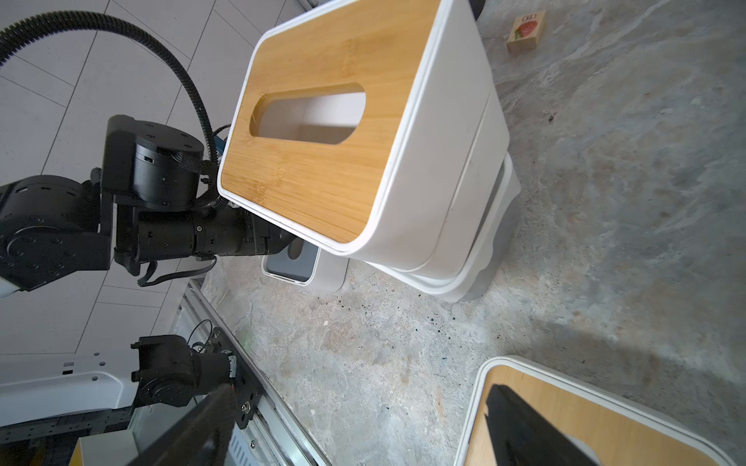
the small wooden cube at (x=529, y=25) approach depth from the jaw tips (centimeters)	30.1
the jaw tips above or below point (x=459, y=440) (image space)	above
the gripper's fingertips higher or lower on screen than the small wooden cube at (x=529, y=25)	lower
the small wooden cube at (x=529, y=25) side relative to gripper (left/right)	right
